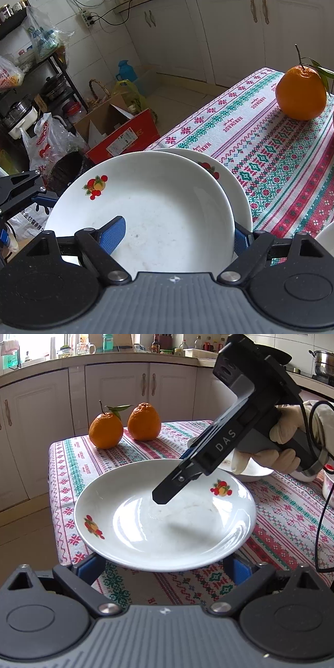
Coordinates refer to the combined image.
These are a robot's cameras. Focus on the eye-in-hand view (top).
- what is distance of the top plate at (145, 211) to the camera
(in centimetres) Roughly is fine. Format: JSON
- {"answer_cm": 17}
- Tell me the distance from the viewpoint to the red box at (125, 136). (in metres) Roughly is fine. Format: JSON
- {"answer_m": 0.76}
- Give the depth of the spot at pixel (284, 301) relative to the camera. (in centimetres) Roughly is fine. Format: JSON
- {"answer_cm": 4}
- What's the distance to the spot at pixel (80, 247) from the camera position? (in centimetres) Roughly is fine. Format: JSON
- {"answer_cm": 8}
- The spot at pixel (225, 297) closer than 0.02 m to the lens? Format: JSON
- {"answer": false}
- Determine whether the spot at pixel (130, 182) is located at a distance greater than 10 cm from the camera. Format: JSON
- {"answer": true}
